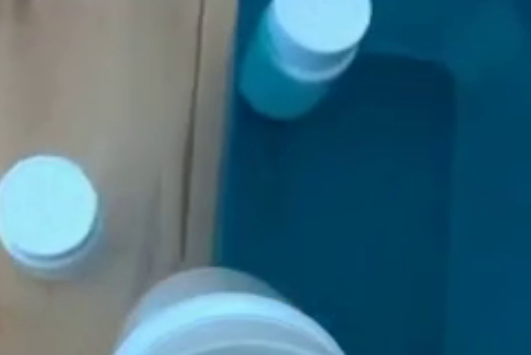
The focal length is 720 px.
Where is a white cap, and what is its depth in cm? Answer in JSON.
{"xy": [42, 197], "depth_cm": 24.7}
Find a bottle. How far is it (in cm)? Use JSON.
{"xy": [313, 27], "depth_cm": 25.8}
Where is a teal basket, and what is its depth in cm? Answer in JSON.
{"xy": [386, 195], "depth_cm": 32.4}
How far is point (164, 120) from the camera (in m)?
0.324
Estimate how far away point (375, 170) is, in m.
0.325
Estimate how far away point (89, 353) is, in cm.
30.9
